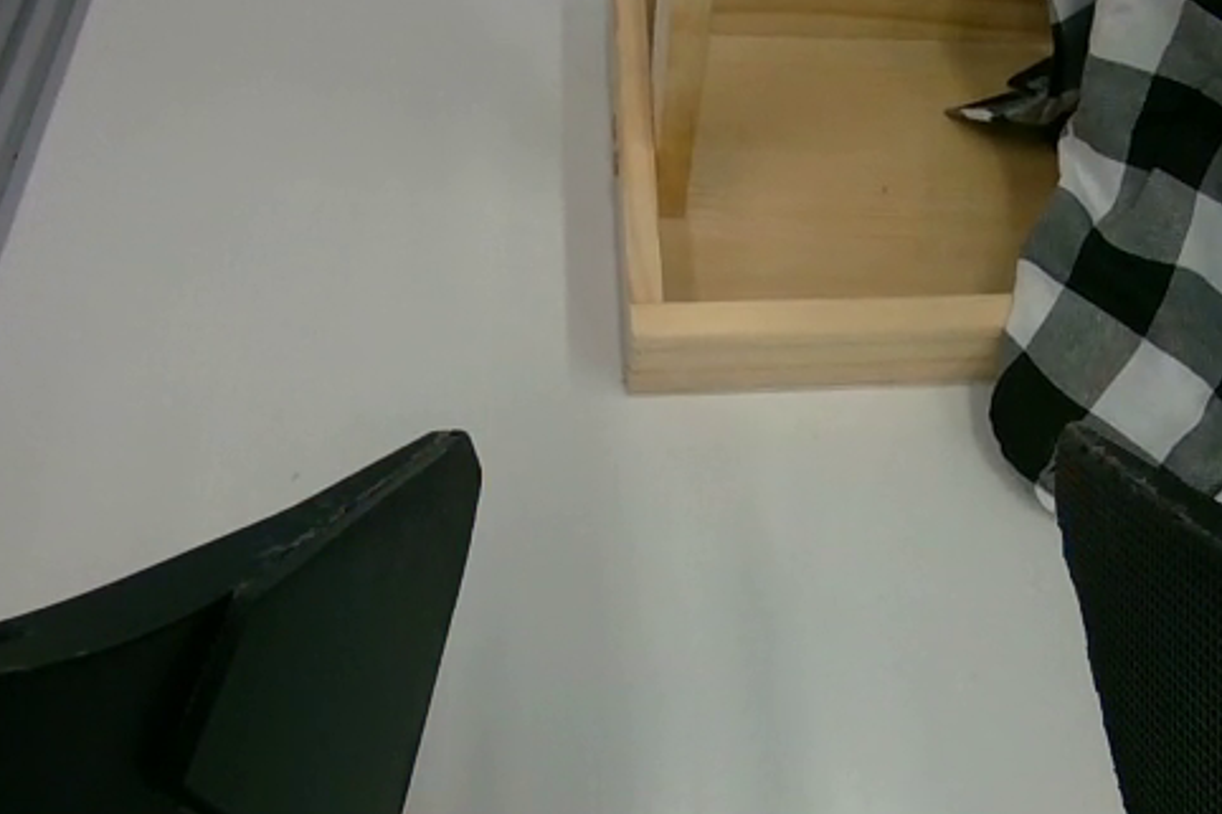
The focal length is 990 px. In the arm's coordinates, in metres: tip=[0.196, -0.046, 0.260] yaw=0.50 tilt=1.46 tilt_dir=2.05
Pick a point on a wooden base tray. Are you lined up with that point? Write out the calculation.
Wooden base tray: pixel (845, 242)
Spot straight below the gripper: (667, 761)
Offset right in the image ≈ 0.074 m
Offset up in the image ≈ 0.236 m
Image right, in the arm's axes = (cos(yaw), sin(yaw)) = (cos(0.50), sin(0.50)) = (0.878, 0.479)
Image up, in the arm's axes = (-sin(yaw), cos(yaw)) = (-0.479, 0.878)
Move = offset right * image right + offset up * image up = 0.074 * (0.878, 0.479) + 0.236 * (-0.479, 0.878) = (-0.048, 0.243) m
Goal = tip + move = (0.196, -0.046) + (-0.048, 0.243) = (0.148, 0.197) m
Length of the move = sqrt((-0.048)^2 + 0.243^2) = 0.248 m
Lined up (within 0.02 m)? 0.248 >= 0.02, so no
